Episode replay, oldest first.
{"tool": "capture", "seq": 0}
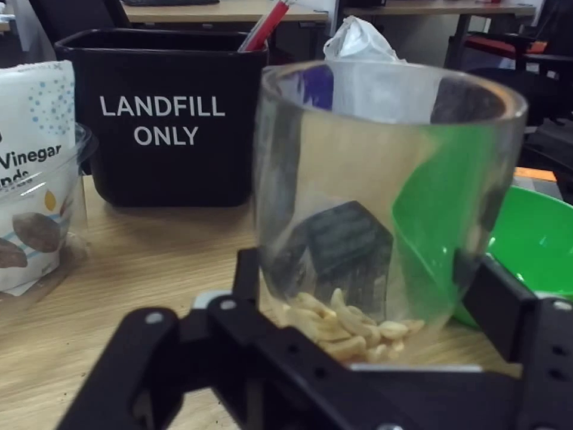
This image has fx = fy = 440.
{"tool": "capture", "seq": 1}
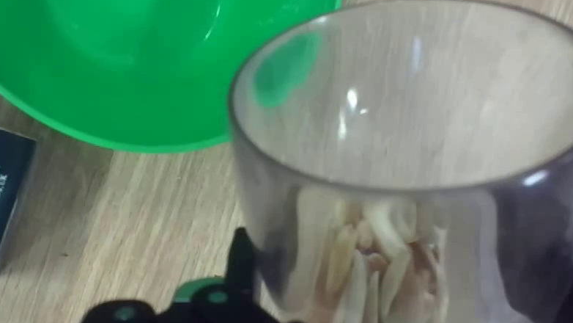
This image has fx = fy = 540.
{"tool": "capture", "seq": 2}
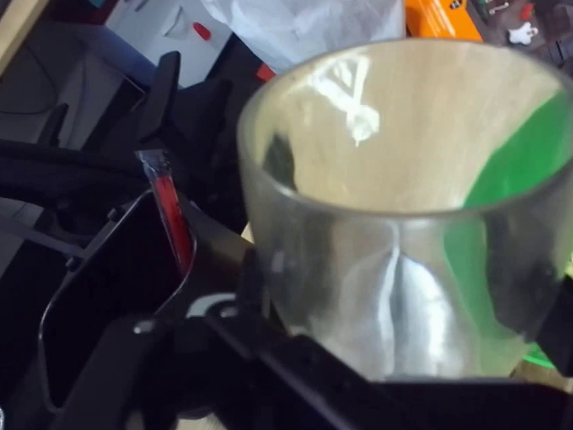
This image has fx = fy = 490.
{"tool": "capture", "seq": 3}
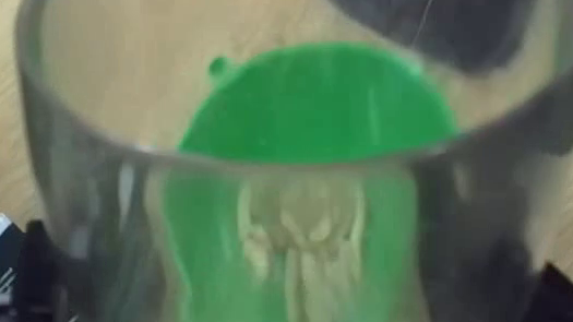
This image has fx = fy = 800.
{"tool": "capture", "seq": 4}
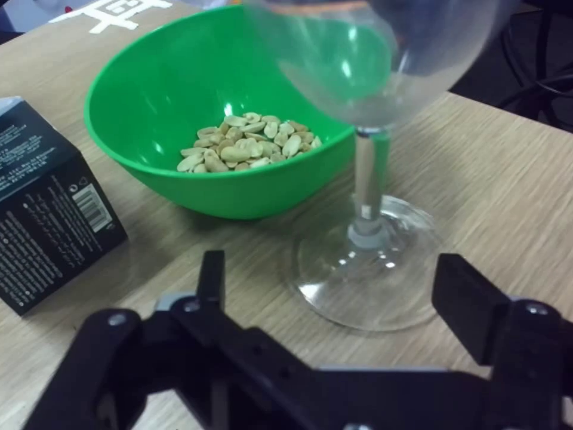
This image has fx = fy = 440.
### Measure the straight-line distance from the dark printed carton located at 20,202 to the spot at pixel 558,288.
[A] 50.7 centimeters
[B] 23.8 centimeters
[B] 23.8 centimeters

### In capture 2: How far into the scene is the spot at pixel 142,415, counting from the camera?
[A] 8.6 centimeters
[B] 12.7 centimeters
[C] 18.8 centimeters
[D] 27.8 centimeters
[A] 8.6 centimeters

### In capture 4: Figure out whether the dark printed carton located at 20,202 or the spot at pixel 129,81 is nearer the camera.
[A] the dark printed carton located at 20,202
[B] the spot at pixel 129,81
[A] the dark printed carton located at 20,202

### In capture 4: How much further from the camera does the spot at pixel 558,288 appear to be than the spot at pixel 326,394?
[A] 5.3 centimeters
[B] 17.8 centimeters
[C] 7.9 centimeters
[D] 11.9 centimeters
[D] 11.9 centimeters

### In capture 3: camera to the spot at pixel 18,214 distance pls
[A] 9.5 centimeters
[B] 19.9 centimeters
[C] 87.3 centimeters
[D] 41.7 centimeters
[D] 41.7 centimeters

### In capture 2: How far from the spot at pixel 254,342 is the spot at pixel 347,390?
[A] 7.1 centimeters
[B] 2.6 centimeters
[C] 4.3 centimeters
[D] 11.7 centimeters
[B] 2.6 centimeters

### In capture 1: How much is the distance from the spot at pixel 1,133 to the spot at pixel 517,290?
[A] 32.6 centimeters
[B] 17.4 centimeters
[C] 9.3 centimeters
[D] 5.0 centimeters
[B] 17.4 centimeters

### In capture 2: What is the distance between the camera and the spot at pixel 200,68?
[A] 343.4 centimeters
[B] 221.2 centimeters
[B] 221.2 centimeters

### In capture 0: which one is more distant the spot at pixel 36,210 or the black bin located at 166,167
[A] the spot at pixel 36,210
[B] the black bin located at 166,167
[B] the black bin located at 166,167

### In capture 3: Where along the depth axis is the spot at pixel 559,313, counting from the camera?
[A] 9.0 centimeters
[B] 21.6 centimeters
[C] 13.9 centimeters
[C] 13.9 centimeters

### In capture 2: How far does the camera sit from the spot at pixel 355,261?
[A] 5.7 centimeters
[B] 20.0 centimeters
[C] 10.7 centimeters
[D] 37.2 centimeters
[C] 10.7 centimeters

